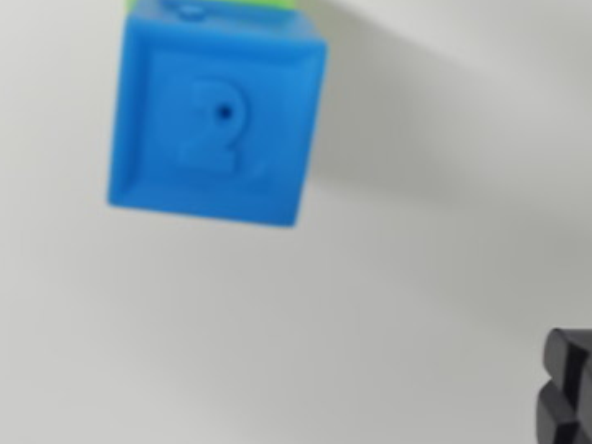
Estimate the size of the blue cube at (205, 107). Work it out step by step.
Physical size ≈ 5.2 cm
Edge pixels: (119, 96), (314, 122)
Size in the image = sqrt((314 - 119)^2 + (122 - 96)^2) = 197 px
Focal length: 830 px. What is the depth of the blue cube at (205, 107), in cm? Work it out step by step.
Distance = focal length * physical size / size in the image = 830 * 5.2 / 197 = 21.9 cm
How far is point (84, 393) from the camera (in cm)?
35.4
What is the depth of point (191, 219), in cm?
33.3
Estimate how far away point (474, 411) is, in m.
0.357
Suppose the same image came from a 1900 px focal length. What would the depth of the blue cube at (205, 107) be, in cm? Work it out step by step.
Distance = focal length * physical size / size in the image = 1900 * 5.2 / 197 = 50.2 cm
